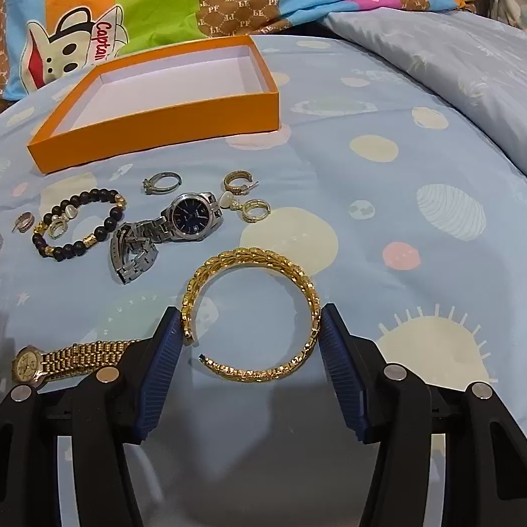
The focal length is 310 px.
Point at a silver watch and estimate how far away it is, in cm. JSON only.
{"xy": [192, 215], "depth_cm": 15.9}
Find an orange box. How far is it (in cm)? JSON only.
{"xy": [209, 87], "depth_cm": 29.4}
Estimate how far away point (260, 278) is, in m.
0.144
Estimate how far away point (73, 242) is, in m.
0.170
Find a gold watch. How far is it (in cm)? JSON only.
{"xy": [34, 367], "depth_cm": 11.3}
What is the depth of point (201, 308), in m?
0.136
